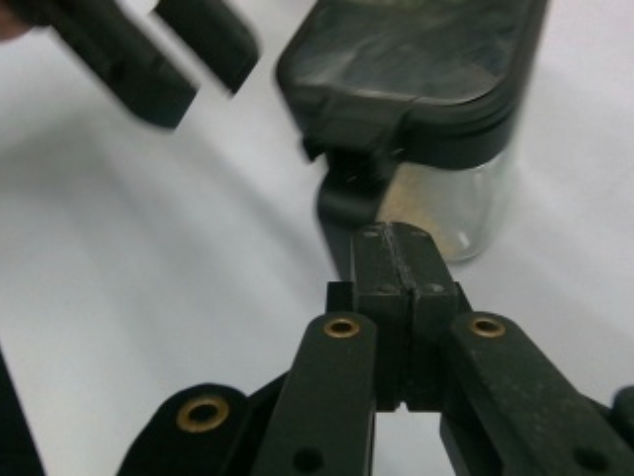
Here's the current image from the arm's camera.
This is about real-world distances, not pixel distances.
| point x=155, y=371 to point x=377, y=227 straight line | 0.14 m. |
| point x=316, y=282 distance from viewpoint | 0.19 m. |
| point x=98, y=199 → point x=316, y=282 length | 0.15 m. |
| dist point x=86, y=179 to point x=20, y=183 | 0.05 m. |
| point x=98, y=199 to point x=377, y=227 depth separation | 0.16 m. |
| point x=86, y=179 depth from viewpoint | 0.27 m. |
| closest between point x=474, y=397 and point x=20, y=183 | Point x=474, y=397. |
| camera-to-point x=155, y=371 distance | 0.19 m. |
